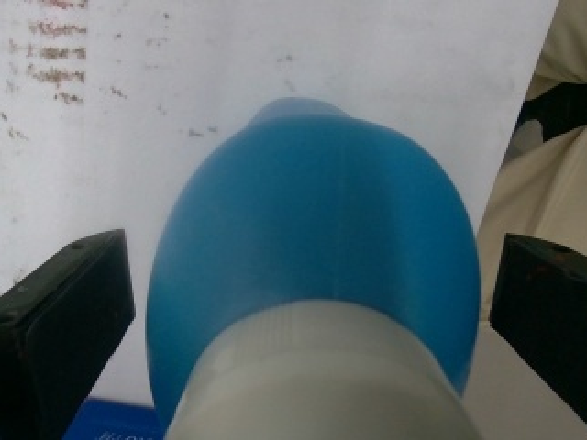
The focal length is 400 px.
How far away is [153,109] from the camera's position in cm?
20.6

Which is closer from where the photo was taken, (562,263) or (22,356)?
(22,356)

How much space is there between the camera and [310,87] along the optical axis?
0.207 meters

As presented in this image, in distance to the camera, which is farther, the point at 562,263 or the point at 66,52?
the point at 66,52

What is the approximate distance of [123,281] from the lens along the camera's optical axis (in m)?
0.094

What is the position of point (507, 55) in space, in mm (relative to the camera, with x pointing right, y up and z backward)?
(107, 83, -206)

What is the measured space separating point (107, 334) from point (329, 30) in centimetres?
17.7

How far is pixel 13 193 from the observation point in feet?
0.710

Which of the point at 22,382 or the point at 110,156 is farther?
the point at 110,156

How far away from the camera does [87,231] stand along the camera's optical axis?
224 millimetres

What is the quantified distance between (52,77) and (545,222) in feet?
1.250

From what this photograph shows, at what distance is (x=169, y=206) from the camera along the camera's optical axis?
22.0 centimetres

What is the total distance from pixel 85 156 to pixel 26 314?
17.5 centimetres

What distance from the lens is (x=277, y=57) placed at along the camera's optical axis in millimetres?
203

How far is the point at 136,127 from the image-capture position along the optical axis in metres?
0.209

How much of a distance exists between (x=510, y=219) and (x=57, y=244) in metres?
0.359

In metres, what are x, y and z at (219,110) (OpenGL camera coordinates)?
(-0.039, 0.058, -0.208)

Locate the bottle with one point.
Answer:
(312,239)
